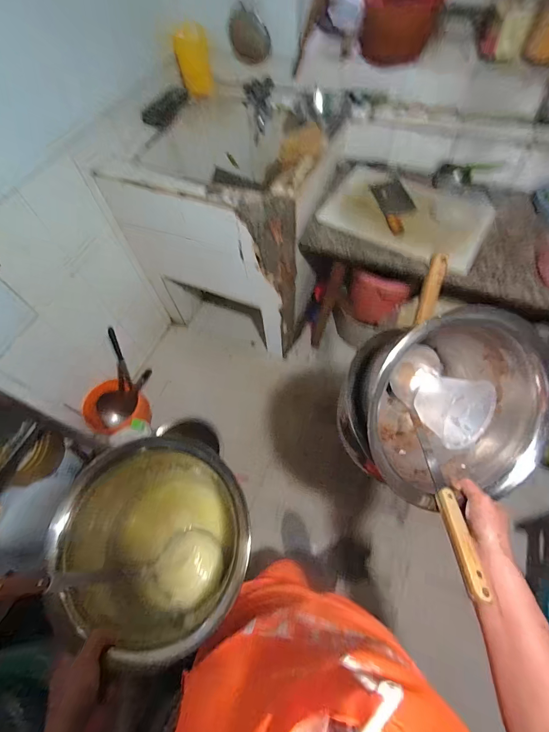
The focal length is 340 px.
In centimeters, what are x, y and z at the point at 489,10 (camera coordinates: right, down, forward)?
(59.2, -98.2, 95.2)

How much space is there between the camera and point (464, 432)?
54.0 centimetres

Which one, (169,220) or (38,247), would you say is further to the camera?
(169,220)

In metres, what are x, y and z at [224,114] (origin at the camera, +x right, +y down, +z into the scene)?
(-0.195, -0.968, 1.306)

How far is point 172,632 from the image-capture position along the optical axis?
18.11 inches

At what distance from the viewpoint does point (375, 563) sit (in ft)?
3.891

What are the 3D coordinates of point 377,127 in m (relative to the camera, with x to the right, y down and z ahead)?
(0.334, -0.777, 1.112)

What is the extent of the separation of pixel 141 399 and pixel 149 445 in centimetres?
90.6

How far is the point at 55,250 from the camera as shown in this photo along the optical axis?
1.058m

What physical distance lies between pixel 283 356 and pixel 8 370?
0.997 meters

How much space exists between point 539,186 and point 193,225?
1.158m

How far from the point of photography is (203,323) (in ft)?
5.189

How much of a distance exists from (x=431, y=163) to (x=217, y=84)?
32.35 inches

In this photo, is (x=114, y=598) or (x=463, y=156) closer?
(x=114, y=598)

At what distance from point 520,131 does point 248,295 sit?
3.434 feet

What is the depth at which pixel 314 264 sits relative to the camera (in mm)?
1432

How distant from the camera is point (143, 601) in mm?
469

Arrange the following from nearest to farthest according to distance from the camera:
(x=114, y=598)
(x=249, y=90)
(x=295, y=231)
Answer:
1. (x=114, y=598)
2. (x=295, y=231)
3. (x=249, y=90)

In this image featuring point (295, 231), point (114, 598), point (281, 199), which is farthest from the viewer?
point (295, 231)

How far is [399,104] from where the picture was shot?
1106 millimetres

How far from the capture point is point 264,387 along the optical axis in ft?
4.999

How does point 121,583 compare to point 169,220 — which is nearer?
point 121,583

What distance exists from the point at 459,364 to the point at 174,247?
119.6 centimetres
